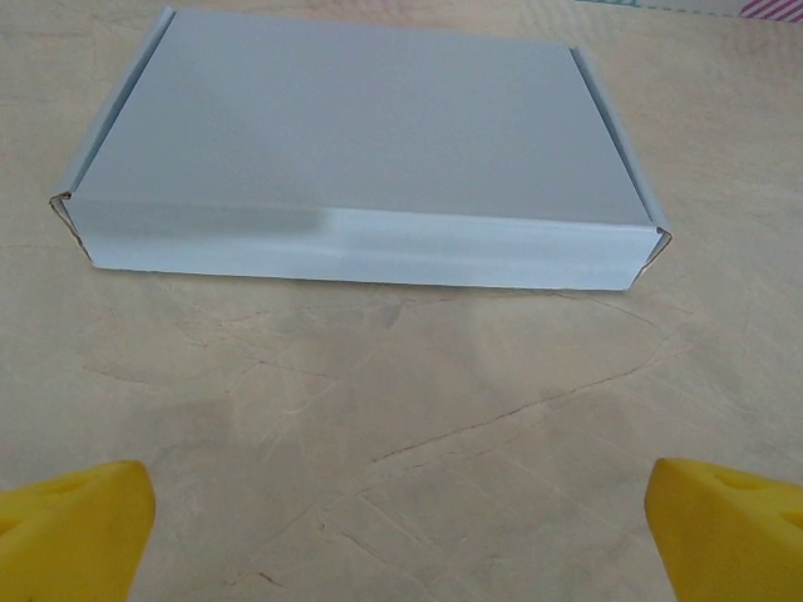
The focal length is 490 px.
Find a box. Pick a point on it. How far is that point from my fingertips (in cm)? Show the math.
Where the fingertips would meet: pixel (398, 488), depth ≈ 9.3 cm
Box: pixel (271, 147), depth ≈ 17.5 cm
Ahead = object depth - fingertip depth = 17.5 - 9.3 = 8.2 cm
Right of the fingertips ≈ -4.4 cm
Down from the fingertips ≈ -9.0 cm
Straight-line distance = √(ahead² + right² + down²) = √(8.2² + (-4.4)² + (-9.0)²) = 12.9 cm
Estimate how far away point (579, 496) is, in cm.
14.3
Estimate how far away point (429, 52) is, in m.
0.226
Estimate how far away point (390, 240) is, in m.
0.167
